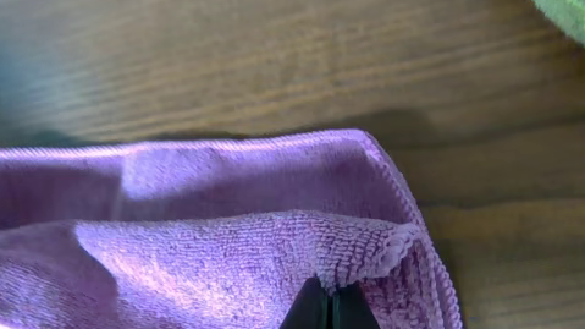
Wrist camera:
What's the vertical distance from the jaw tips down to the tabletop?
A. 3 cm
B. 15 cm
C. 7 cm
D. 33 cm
C
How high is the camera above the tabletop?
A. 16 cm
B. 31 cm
A
